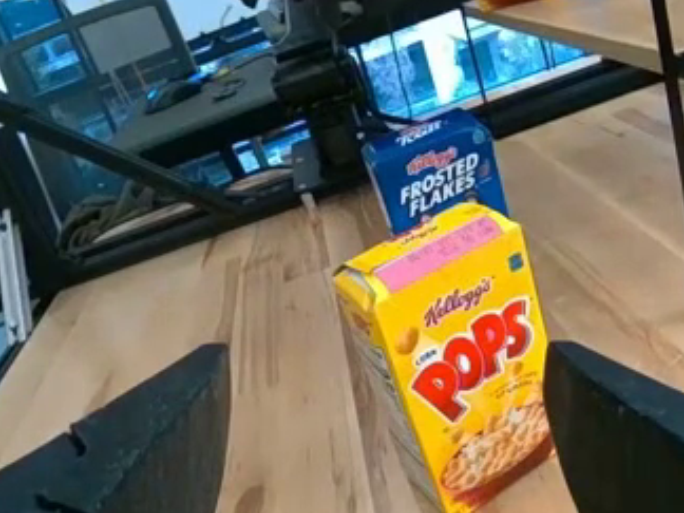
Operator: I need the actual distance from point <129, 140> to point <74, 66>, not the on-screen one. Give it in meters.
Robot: 0.679 m.
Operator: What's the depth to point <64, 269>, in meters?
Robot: 0.772 m.
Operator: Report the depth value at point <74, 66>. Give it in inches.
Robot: 66.8 in.
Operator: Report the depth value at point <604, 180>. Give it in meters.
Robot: 0.569 m.
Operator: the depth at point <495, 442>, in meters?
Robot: 0.305 m.
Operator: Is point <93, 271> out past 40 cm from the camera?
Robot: Yes.
